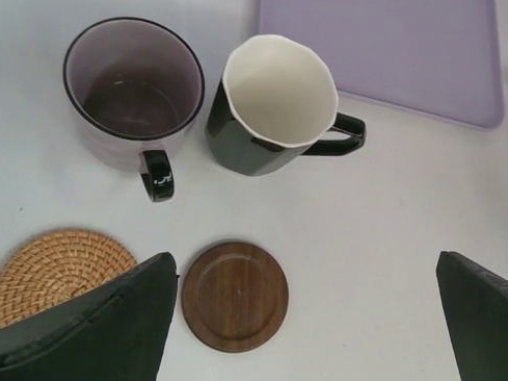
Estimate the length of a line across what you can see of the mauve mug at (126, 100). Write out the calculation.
Physical size ≈ 10.6 cm
Edges: (107, 163), (151, 22)
Size in the image = √((151 − 107)² + (163 − 22)²) = 148 px
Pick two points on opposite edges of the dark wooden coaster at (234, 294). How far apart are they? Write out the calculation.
Physical size ≈ 9.0 cm
Edges: (235, 242), (235, 352)
Size in the image = 352 − 242 = 110 px
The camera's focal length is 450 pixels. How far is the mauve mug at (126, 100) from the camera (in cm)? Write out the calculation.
Distance from the camera = focal length × physical size / size in the image = 450 × 10.6 / 148 = 32.2 cm
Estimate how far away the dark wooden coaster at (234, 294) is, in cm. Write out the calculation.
Distance from the camera = focal length × physical size / size in the image = 450 × 9.0 / 110 = 36.8 cm
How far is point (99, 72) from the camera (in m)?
0.334
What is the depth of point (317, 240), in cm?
41.5
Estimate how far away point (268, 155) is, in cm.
31.7
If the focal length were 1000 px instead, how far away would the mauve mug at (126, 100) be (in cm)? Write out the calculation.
Distance from the camera = focal length × physical size / size in the image = 1000 × 10.6 / 148 = 71.6 cm
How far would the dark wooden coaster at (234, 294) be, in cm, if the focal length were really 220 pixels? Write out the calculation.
Distance from the camera = focal length × physical size / size in the image = 220 × 9.0 / 110 = 18.0 cm
